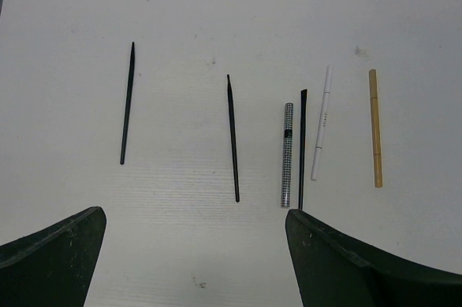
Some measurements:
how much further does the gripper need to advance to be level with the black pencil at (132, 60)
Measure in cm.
28.5cm.
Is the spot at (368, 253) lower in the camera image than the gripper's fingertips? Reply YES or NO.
YES.
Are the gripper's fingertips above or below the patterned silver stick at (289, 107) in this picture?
Below.
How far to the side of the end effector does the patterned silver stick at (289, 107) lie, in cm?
10.6cm right.
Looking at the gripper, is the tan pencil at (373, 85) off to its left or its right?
Right.
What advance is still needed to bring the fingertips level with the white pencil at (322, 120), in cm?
21.4cm.
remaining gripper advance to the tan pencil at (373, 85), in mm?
256mm.
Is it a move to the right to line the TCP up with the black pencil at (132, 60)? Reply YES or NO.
NO.
